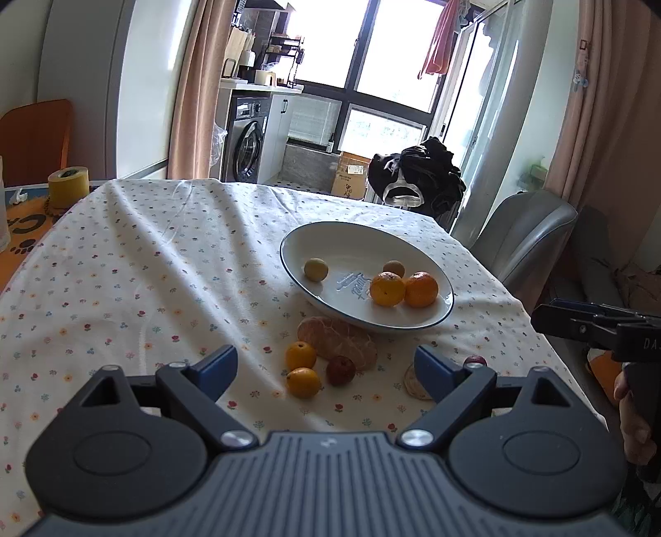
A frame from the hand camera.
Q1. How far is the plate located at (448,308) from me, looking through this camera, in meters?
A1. 0.320 meters

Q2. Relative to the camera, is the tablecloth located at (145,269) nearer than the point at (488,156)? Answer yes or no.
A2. Yes

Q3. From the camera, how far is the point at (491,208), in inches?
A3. 51.3 inches

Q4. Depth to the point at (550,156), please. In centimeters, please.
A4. 109.2 centimeters

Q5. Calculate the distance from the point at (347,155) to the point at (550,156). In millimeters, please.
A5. 1865 millimeters

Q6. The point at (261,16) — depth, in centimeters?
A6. 207.7 centimeters

